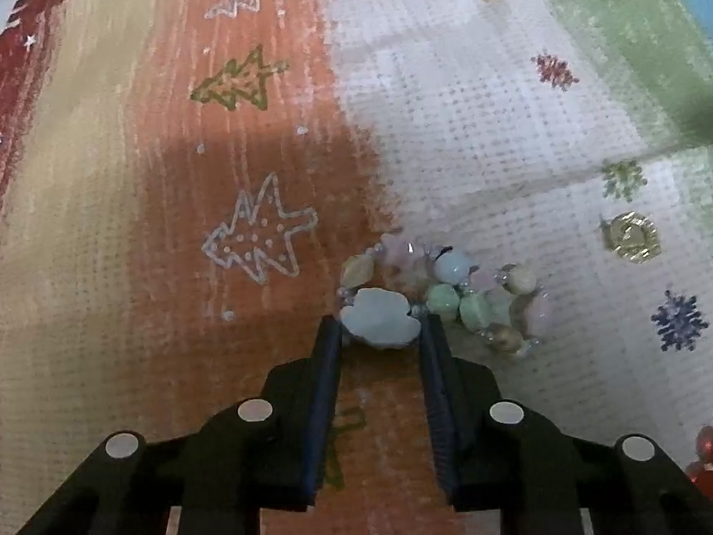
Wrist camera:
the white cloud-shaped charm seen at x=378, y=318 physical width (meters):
0.02
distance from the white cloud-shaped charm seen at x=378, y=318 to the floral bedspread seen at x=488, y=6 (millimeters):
160
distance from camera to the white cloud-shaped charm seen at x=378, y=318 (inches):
5
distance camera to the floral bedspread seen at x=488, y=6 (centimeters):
19
